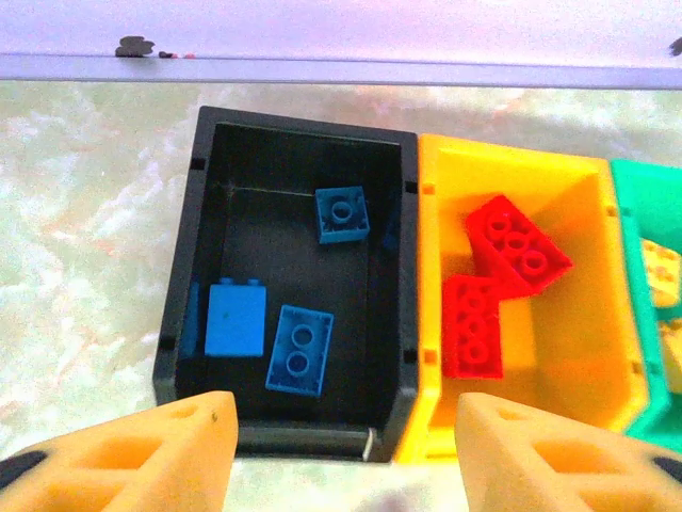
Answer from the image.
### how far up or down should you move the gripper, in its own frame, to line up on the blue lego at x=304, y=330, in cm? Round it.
It's 9 cm down.

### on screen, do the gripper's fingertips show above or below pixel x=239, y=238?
In the image, the gripper's fingertips are below pixel x=239, y=238.

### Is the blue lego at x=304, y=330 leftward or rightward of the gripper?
From what I can see, left.

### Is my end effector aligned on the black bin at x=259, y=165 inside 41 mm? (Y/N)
N

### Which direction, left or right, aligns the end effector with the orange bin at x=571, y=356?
Going by the photo, right.

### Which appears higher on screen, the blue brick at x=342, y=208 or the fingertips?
The blue brick at x=342, y=208 is higher in the shot.

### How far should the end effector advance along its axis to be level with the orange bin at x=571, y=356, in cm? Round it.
Around 13 cm forward.

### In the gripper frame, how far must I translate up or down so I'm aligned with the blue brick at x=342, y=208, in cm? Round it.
Move the gripper 4 cm down.

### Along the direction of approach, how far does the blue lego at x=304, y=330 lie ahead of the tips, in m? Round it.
0.13 m.

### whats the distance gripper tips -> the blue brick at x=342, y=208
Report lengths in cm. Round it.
19 cm in a straight line.

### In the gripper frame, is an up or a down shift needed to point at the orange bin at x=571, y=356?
It's down.

